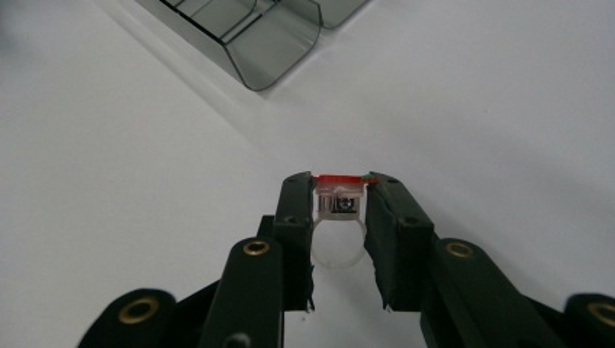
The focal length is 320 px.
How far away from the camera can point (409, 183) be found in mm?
149

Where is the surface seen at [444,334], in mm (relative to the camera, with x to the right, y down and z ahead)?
(27, 32, 62)

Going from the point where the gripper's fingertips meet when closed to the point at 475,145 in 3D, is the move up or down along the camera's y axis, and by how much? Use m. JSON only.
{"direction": "up", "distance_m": 0.020}

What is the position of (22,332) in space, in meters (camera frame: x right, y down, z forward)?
(-0.142, 0.079, 0.157)

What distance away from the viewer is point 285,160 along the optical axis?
168 mm

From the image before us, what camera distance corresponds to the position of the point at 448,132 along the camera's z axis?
0.156 metres

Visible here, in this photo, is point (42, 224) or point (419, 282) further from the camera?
point (42, 224)

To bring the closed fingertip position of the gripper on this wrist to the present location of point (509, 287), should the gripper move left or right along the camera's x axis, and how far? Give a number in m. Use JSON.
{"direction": "right", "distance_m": 0.028}

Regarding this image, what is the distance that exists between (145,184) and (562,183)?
207 millimetres

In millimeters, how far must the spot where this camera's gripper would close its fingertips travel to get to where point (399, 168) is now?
55

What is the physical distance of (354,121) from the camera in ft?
0.556

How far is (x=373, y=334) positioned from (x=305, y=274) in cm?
7.1

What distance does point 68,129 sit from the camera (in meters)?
0.210

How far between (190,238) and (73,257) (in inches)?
2.72

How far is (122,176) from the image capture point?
185 millimetres

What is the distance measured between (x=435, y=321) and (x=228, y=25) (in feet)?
0.725

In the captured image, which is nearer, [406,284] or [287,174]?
[406,284]

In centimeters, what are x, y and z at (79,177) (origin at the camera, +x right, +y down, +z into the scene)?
(-13.9, 0.2, 19.1)

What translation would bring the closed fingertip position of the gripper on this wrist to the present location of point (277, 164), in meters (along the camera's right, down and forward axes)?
(-0.024, -0.011, 0.055)

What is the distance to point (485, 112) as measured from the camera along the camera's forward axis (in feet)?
0.516

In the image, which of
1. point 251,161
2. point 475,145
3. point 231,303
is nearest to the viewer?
point 231,303

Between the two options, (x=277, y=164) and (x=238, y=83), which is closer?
(x=277, y=164)

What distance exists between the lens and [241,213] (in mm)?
160

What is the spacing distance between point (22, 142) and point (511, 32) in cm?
31.6

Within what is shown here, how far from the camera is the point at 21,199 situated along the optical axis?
193 millimetres

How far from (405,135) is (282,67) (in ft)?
0.284

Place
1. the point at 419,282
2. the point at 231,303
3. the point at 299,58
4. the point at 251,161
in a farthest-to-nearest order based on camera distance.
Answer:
the point at 299,58 → the point at 251,161 → the point at 419,282 → the point at 231,303
